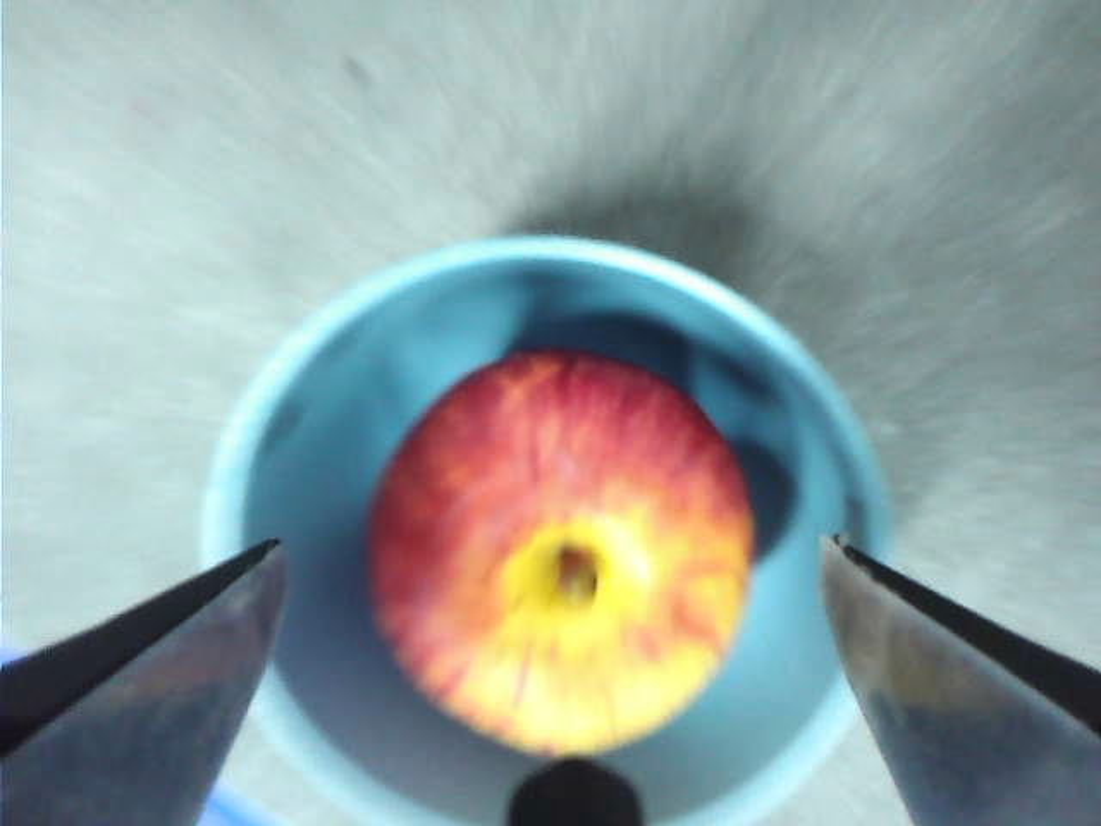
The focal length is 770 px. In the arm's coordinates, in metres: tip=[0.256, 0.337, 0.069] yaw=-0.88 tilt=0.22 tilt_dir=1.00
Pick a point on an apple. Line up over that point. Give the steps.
Apple: at (563, 551)
Where the gripper would land: (563, 560)
Offset right in the picture ≈ 0.000 m
Offset up in the picture ≈ 0.001 m
Picture right, in the arm's axes = (cos(yaw), sin(yaw)) = (cos(-0.88), sin(-0.88)) = (0.637, -0.771)
Picture up, in the arm's axes = (-sin(yaw), cos(yaw)) = (0.771, 0.637)
Move = offset right · picture right + offset up · picture up = 0.000 · (0.637, -0.771) + 0.001 · (0.771, 0.637) = (0.001, 0.001) m
Target = tip + move = (0.256, 0.337) + (0.001, 0.001) = (0.257, 0.338) m
Length of the move = √(0.001² + 0.001²) = 0.001 m
Lined up before the move (within 0.02 m)? 0.001 < 0.02, so yes
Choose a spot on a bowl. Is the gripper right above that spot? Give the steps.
Bowl: at (295, 467)
Where the gripper would land: (563, 560)
Offset right in the picture ≈ -0.053 m
Offset up in the picture ≈ 0.011 m
Picture right, in the arm's axes = (cos(yaw), sin(yaw)) = (cos(-0.88), sin(-0.88)) = (0.637, -0.771)
Picture up, in the arm's axes = (-sin(yaw), cos(yaw)) = (0.771, 0.637)
Move = offset right · picture right + offset up · picture up = -0.053 · (0.637, -0.771) + 0.011 · (0.771, 0.637) = (-0.025, 0.048) m
Target = tip + move = (0.256, 0.337) + (-0.025, 0.048) = (0.231, 0.385) m
Length of the move = √((-0.025)² + 0.048²) = 0.054 m
Lined up (within 0.02 m)? 0.054 ≥ 0.02, so no
